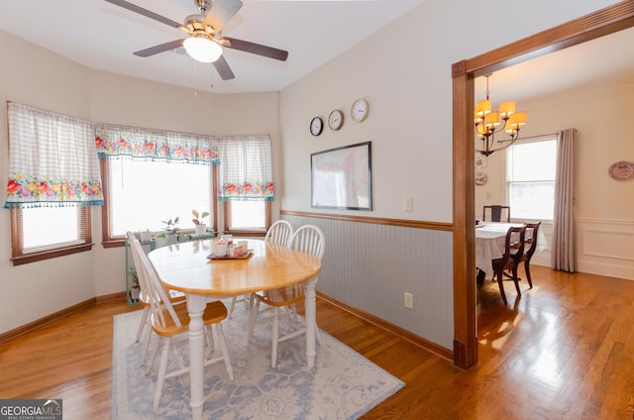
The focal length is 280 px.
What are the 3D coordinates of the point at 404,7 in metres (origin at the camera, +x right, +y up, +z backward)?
(0.68, 1.58, -2.15)

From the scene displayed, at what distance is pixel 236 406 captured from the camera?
156cm

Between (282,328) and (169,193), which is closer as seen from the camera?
(282,328)

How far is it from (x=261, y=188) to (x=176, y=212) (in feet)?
3.74

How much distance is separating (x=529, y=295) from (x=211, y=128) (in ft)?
14.8

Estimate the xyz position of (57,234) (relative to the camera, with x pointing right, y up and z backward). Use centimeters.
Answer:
(-266, -25, -283)

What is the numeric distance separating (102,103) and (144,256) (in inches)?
104

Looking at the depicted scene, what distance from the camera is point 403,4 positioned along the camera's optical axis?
6.95 ft

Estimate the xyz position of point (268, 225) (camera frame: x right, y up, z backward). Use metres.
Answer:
(-0.68, -0.22, -3.90)

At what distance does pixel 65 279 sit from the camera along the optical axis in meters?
2.85

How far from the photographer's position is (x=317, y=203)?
3293mm

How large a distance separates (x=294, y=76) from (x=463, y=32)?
6.61 feet

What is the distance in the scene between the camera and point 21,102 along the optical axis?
2.50 metres

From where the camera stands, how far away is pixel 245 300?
2740mm

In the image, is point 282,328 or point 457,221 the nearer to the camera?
point 457,221

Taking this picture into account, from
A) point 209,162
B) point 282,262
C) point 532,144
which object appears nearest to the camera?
point 282,262

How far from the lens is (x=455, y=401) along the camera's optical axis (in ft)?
5.24

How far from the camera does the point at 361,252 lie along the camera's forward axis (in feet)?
8.91

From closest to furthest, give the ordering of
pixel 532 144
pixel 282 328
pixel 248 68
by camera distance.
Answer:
1. pixel 282 328
2. pixel 248 68
3. pixel 532 144

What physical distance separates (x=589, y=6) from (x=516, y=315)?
251cm

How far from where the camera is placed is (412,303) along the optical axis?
2254 millimetres

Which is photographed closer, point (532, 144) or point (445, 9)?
point (445, 9)

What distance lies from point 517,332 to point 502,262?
0.81 metres
